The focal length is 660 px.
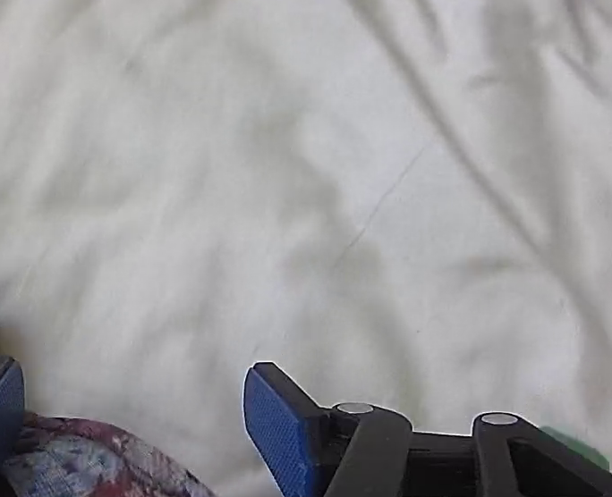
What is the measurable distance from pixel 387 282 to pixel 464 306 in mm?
24

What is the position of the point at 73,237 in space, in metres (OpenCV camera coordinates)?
(-0.069, -0.003, 0.189)

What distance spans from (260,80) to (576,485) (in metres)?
0.172

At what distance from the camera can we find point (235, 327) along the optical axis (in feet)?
0.600

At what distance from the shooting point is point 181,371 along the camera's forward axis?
177 mm

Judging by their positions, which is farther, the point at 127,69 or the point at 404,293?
the point at 127,69

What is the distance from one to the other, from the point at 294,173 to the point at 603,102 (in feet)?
0.385

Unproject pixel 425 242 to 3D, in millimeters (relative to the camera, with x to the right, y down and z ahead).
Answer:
(36, -1, 195)

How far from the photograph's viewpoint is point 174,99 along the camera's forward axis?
8.34 inches

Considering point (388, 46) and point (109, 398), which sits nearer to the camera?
point (109, 398)

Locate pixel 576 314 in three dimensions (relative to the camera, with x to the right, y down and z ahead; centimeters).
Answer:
(8.1, 1.9, 18.4)

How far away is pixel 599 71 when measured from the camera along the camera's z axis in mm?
225

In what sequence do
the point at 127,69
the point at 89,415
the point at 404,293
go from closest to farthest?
the point at 89,415 → the point at 404,293 → the point at 127,69

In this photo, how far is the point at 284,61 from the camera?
0.723 feet

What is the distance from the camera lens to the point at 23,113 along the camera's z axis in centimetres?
20.6

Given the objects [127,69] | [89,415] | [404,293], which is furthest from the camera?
[127,69]

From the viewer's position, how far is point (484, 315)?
187mm

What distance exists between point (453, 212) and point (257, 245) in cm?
6.0

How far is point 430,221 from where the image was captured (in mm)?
198

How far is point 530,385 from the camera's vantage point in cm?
17.8

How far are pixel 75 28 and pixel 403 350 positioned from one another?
15.9cm

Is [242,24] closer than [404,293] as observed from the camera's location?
No

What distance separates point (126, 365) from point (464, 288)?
3.86 inches
